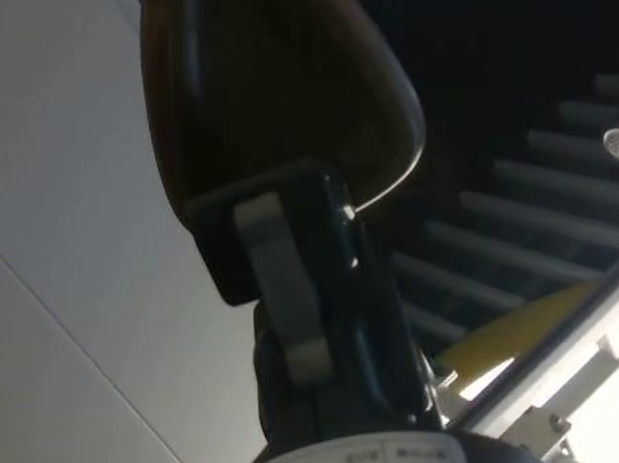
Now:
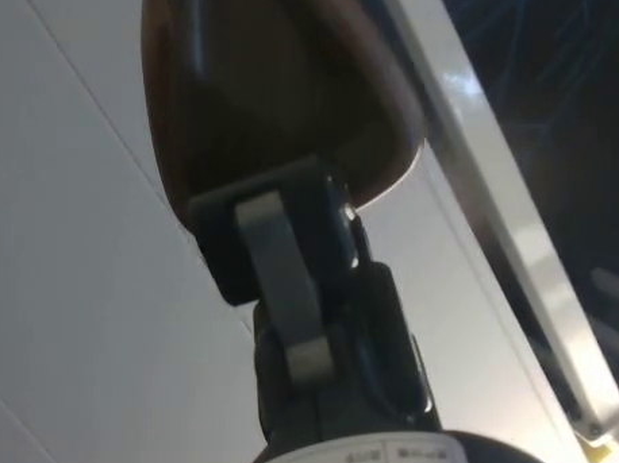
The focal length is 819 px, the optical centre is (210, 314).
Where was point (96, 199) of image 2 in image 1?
out of view
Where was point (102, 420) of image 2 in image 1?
out of view
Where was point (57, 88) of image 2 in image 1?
out of view
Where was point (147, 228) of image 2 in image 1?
out of view
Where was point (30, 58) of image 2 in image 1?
out of view
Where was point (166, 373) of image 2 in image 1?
[6, 408]
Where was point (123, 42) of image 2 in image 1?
out of view
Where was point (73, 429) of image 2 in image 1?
out of view
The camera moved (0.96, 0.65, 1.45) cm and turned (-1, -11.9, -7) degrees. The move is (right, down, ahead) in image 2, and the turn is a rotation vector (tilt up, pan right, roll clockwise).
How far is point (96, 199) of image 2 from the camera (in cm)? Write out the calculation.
Match in image 1: out of view, so can't triangulate
Depth ≈ 126.7 cm
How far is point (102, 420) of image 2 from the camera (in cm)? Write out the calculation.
Match in image 1: out of view, so can't triangulate
Depth ≈ 139.1 cm
